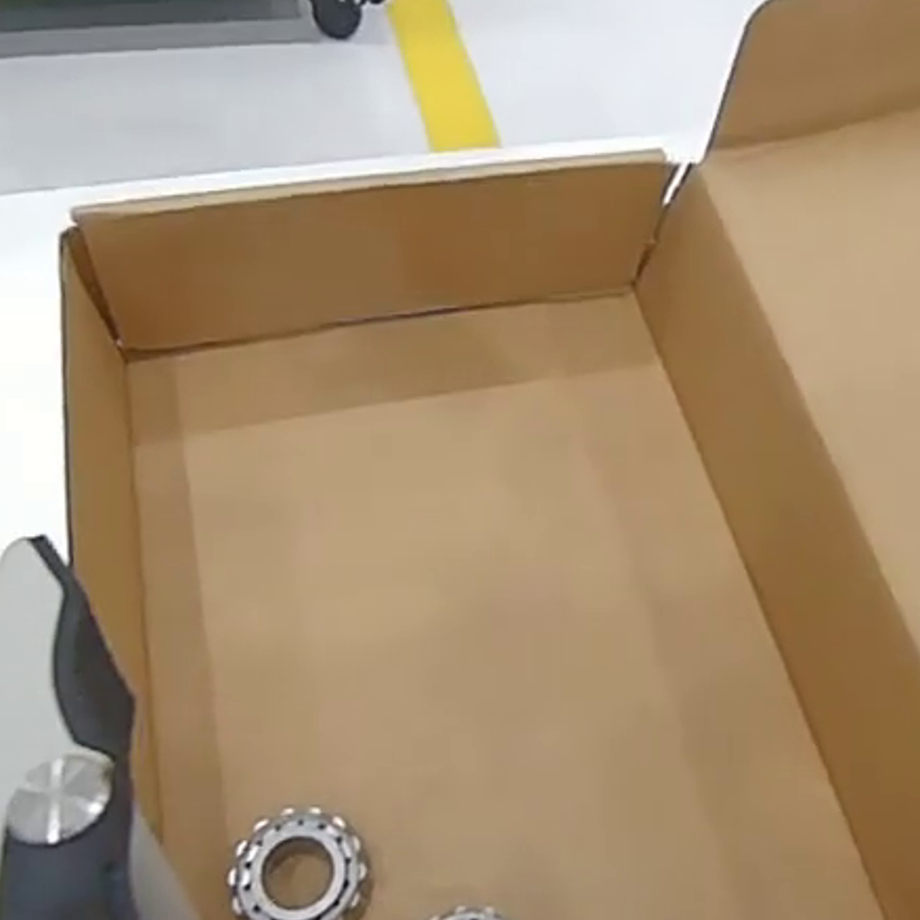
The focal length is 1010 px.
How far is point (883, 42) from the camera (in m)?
0.341
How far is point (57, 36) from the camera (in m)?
1.402
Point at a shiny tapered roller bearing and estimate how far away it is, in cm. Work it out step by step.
Pixel: (277, 843)
Endpoints: (229, 880), (369, 880)
Size in pixels = 369 − 229 = 140 px
True size ≈ 3.7 cm
Depth = focal length × true size ÷ size in pixels = 1010 × 3.7 ÷ 140 = 26.7 cm
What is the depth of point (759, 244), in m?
0.337
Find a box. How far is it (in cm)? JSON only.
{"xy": [594, 535], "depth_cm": 35.0}
